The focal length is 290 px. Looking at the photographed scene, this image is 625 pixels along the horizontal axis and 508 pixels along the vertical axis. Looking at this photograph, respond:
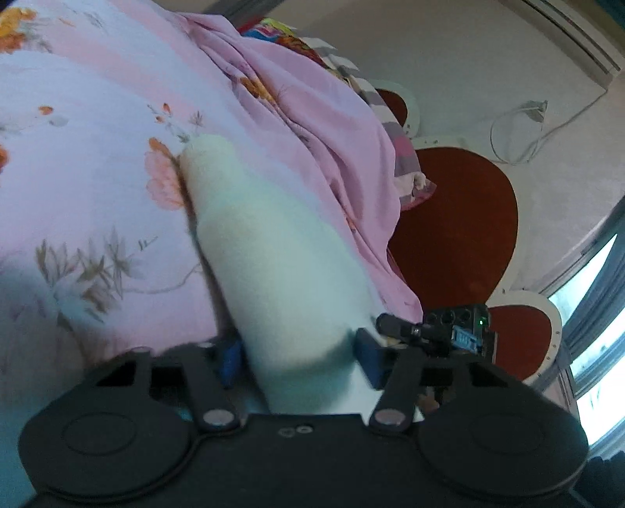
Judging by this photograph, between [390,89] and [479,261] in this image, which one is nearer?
[479,261]

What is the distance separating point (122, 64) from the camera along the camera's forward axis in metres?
0.15

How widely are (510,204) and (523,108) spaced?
19.83 inches

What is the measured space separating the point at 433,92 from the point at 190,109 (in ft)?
3.92

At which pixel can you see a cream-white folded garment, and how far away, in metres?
(270, 250), 0.130 metres

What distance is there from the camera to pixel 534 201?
835 mm

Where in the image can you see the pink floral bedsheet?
[98,156]

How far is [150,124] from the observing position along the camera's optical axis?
14.6cm

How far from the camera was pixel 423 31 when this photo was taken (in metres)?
1.03

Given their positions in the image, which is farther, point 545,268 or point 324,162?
point 545,268

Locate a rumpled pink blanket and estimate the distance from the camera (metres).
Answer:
(313, 129), 0.482 metres

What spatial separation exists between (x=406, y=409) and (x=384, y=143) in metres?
0.61

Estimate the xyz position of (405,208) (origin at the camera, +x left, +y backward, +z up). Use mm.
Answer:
(-333, -933, 195)

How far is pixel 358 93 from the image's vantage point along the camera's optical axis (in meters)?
0.63

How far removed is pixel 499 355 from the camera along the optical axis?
83.5 centimetres

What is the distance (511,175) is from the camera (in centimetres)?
85.2

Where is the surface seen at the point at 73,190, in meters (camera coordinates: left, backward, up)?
(0.085, -0.077, 0.027)

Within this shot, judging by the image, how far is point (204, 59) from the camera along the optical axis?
40.3 centimetres

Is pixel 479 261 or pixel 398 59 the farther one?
pixel 398 59

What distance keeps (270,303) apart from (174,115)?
0.550ft
